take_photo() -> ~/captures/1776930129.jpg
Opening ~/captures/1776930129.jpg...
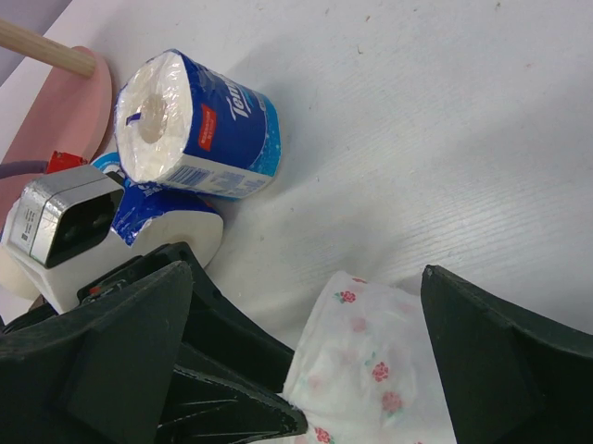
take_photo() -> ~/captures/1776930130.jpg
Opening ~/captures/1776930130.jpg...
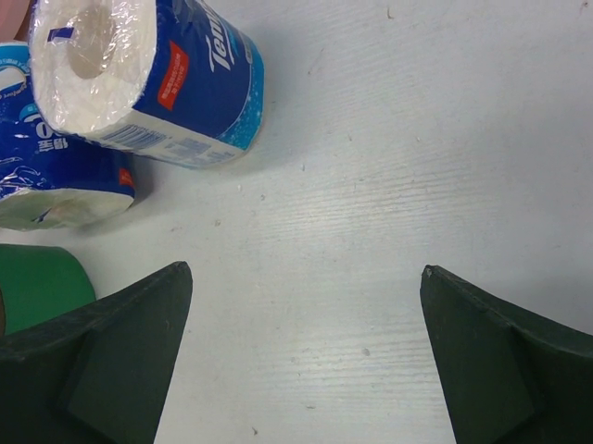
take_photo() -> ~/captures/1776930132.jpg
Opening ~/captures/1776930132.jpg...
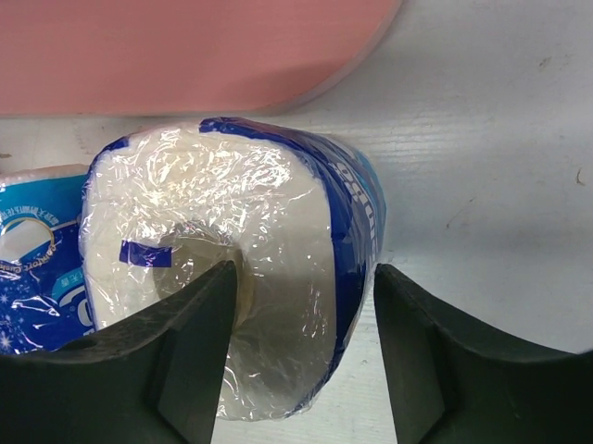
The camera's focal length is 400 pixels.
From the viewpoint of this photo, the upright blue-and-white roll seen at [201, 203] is 0.131 meters away.
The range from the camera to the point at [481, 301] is 0.213 meters.
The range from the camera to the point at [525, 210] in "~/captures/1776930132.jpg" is 0.200 meters.
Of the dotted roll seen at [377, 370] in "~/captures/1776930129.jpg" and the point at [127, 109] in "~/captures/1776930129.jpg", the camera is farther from the point at [127, 109] in "~/captures/1776930129.jpg".
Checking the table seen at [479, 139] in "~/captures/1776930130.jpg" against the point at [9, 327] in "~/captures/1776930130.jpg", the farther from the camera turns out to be the point at [9, 327] in "~/captures/1776930130.jpg".
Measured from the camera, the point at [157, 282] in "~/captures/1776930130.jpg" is 0.120 meters away.
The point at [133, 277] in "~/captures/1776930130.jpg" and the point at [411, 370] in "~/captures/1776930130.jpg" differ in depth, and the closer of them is the point at [411, 370] in "~/captures/1776930130.jpg".
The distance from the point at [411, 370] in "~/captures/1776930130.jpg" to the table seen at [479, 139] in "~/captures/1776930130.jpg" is 0.148 meters.
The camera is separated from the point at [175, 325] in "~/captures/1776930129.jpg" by 0.133 meters.
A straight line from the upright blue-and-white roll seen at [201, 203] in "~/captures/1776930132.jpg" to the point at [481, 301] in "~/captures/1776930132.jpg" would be 0.162 meters long.
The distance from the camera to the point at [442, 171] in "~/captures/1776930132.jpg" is 0.210 meters.
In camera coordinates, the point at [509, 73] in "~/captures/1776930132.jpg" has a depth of 0.193 meters.
